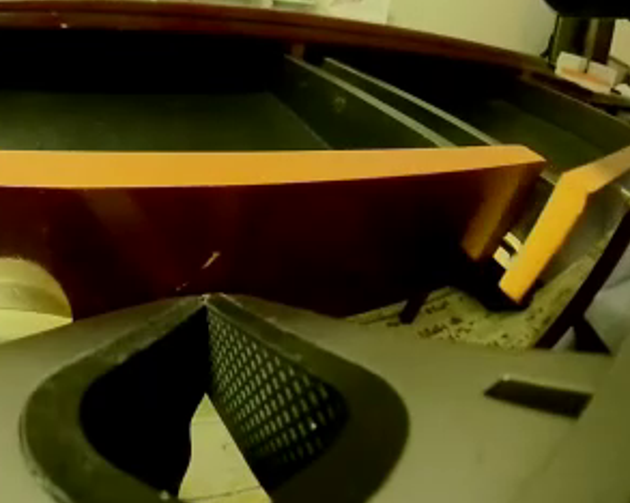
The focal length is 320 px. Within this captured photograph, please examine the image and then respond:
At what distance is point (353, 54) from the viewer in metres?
0.36

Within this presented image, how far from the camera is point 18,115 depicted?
189 millimetres

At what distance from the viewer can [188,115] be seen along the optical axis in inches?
10.75

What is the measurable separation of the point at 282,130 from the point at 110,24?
19.6cm

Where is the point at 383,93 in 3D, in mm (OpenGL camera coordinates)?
(71, 139, -287)

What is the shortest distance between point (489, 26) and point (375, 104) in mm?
1374

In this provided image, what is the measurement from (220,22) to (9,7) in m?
0.21

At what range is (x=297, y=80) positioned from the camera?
30.6cm

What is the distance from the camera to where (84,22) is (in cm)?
18.9

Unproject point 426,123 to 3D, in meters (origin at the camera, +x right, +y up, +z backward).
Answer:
(0.093, 0.094, -0.253)

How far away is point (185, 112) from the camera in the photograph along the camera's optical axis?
0.27m

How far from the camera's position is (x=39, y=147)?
174mm

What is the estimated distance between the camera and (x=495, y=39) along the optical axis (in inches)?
47.39

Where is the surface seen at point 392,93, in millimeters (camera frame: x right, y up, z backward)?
(76, 134, -279)

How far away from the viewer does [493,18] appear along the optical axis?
1129 millimetres
